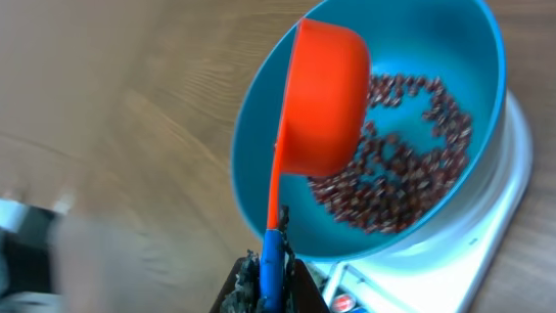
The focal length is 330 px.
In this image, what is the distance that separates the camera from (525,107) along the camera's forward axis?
0.210 metres

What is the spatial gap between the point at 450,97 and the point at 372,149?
0.188ft

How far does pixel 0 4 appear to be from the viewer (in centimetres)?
67.3

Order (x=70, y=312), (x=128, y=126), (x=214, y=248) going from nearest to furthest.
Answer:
(x=214, y=248) < (x=70, y=312) < (x=128, y=126)

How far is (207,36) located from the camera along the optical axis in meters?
0.615

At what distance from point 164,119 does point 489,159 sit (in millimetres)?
566

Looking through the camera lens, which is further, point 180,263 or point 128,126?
point 128,126

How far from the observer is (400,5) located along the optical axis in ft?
0.646

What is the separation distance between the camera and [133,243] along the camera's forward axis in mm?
518

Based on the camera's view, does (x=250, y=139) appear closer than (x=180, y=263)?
Yes

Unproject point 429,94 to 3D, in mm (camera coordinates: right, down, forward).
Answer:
(98, -40, 213)

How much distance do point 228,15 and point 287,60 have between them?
39.4 cm

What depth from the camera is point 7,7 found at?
680 mm

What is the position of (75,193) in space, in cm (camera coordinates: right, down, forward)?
(-51.3, 9.4, 83.9)

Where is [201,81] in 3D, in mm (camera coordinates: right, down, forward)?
(-128, -127, 561)

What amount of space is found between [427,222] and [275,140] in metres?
0.147

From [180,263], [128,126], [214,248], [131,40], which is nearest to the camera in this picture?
[214,248]

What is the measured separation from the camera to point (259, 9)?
51.4 cm

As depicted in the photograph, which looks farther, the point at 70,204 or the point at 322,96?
the point at 70,204

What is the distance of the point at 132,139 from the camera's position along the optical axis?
2.267 feet

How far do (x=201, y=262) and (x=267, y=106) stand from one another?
221mm

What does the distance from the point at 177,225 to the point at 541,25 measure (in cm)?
42.7

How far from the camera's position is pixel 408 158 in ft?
0.676
